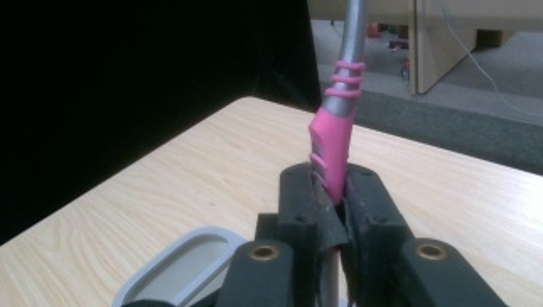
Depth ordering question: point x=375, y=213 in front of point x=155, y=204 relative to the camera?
Yes

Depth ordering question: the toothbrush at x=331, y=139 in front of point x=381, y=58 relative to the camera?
Yes

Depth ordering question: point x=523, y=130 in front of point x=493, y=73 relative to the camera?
Yes

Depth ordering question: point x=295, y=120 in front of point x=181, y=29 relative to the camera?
Yes

